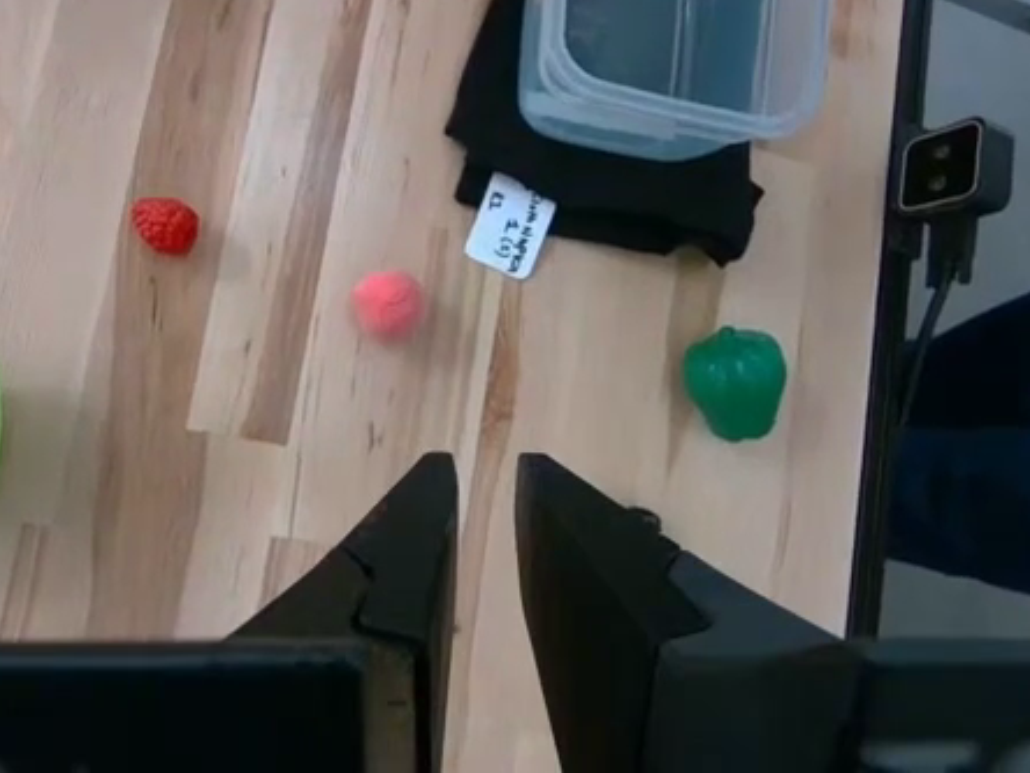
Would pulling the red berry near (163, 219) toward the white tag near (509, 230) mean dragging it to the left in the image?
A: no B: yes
A
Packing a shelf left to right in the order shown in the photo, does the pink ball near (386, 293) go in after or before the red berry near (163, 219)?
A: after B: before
A
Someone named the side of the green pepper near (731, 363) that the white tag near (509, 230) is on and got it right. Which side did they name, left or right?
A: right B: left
B
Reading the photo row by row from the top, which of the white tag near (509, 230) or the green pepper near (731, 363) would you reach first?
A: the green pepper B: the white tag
B
